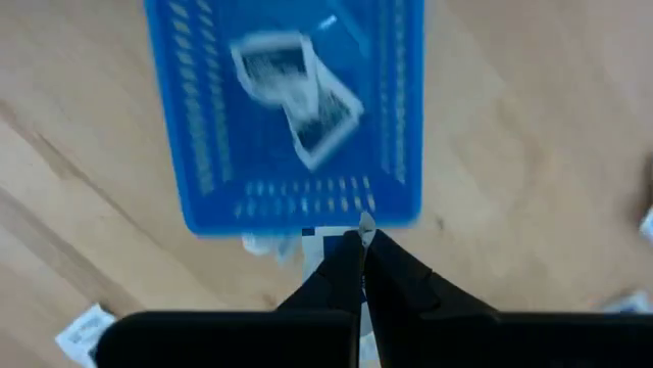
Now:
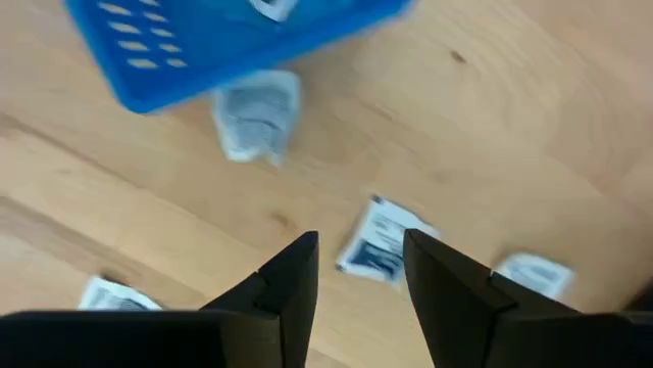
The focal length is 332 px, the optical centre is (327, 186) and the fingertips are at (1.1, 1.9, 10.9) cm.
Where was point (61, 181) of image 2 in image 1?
[95, 224]
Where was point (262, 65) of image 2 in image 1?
[295, 227]
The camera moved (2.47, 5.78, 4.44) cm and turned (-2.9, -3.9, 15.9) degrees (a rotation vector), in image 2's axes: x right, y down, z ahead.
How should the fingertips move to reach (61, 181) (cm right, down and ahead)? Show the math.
In image 1: (95, 224)
Lens distortion: small
Without the rotation = (95, 224) rotated by (2.9, 3.9, -15.9) degrees = (144, 262)
Shift in x = 144 − 61 = 83 px
Pixels from centre = 144 − 327 = -183 px
Depth = (focal length × move right − pixels from centre × move ahead) ÷ shift = (332 × 2.47 − (-183) × 4.44) ÷ 83 = (820.04 − (-812.52)) ÷ 83 = 1632.56 ÷ 83 = 19.7 cm
Right of the camera ≈ -16.0 cm
Down from the camera ≈ -0.3 cm
From the fingertips = (right, down, depth) − fingertips = (-16.0, -0.3, 19.7) − (1.1, 1.9, 10.9) = (-17.1, -2.2, 8.8) cm
Between the fingers? no
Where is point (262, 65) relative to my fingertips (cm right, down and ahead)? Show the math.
In image 1: (295, 227)
Lens distortion: small
Without the rotation = (295, 227) rotated by (2.9, 3.9, -15.9) degrees = (328, 214)
Shift in y = 214 − 65 = 149 px
Pixels from centre = 214 − 186 = 28 px
Depth = (focal length × move down − pixels from centre × move ahead) ÷ shift = (332 × 5.78 − 28 × 4.44) ÷ 149 = (1918.96 − 124.32) ÷ 149 = 1794.64 ÷ 149 = 12.0 cm
Right of the camera = (x − centre x) × depth ÷ focal length = (262 − 327) × 12.0 ÷ 332 = -2.3 cm
Down from the camera = (y − centre y) × depth ÷ focal length = (65 − 186) × 12.0 ÷ 332 = -4.4 cm
From the fingertips = (right, down, depth) − fingertips = (-2.3, -4.4, 12.0) − (1.1, 1.9, 10.9) = (-3.4, -6.3, 1.1) cm
Between the fingers? no
